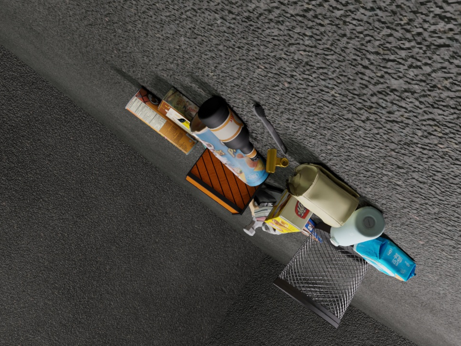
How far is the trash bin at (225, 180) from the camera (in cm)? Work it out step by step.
Edge pixels: (193, 164), (248, 202)
True span across the view ≈ 17.9 cm
Apparent span = √((248 - 193)² + (202 - 164)²) = 67 px
Focal length ≈ 440 px
Distance from the camera = focal length × true span / apparent span = 440 × 17.9 / 67 = 117.6 cm
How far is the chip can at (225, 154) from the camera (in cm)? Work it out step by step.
Edge pixels: (190, 127), (265, 179)
True span across the view ≈ 21.5 cm
Apparent span = √((265 - 190)² + (179 - 127)²) = 91 px
Distance from the camera = focal length × true span / apparent span = 440 × 21.5 / 91 = 104.0 cm
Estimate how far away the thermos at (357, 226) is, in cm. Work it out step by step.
Edge pixels: (329, 233), (384, 218)
True span across the view ≈ 12.3 cm
Apparent span = √((384 - 329)² + (233 - 218)²) = 57 px
Distance from the camera = focal length × true span / apparent span = 440 × 12.3 / 57 = 94.9 cm
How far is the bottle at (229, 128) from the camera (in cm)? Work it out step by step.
Edge pixels: (204, 101), (255, 160)
True span across the view ≈ 16.4 cm
Apparent span = √((255 - 204)² + (160 - 101)²) = 78 px
Distance from the camera = focal length × true span / apparent span = 440 × 16.4 / 78 = 92.5 cm
